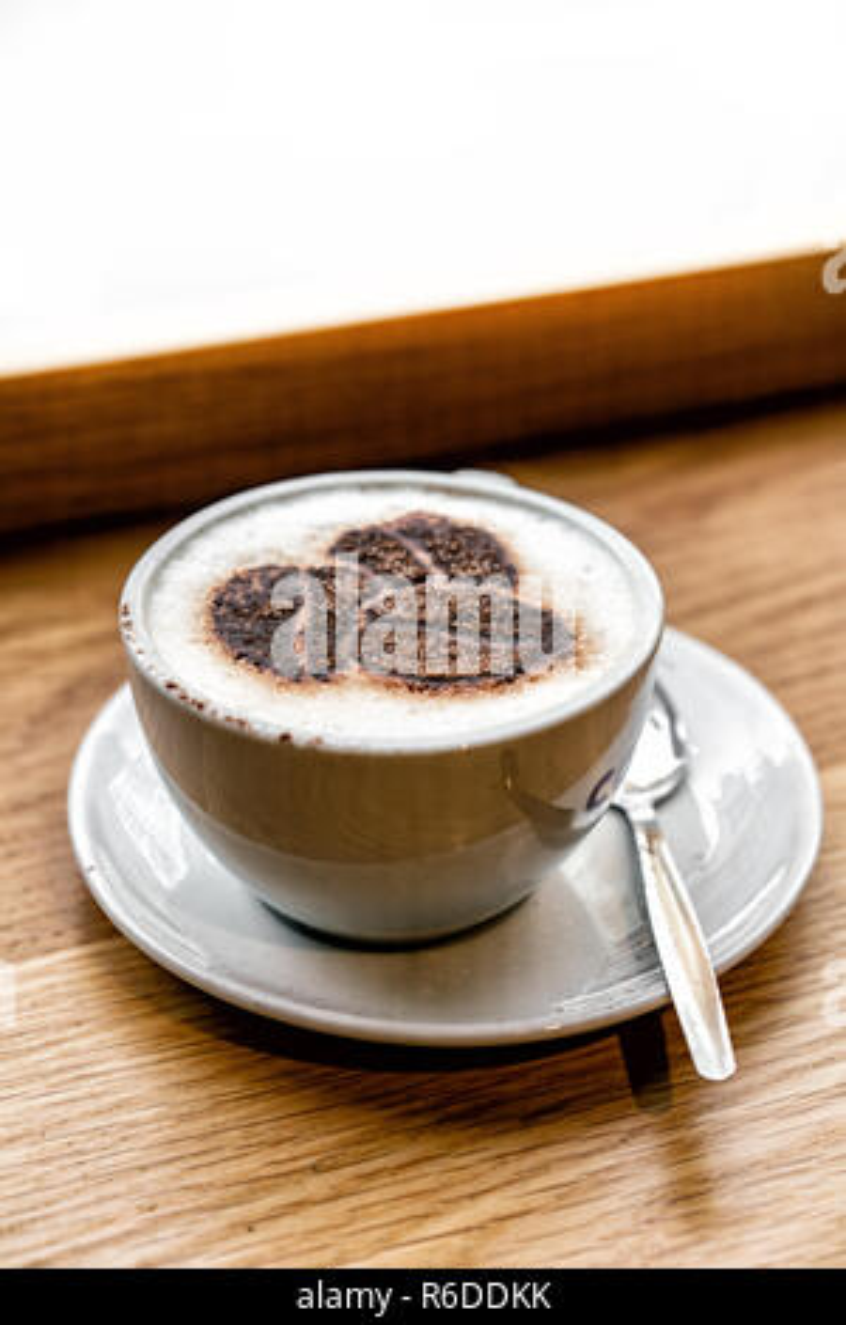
Judging from the image, the cup rim at column 390, row 745 is about 0.11 m long.
In real life, the white saucer at column 509, row 954 is about 0.14 m long.
The spoon handle at column 683, row 951 is roughly 0.01 m across.
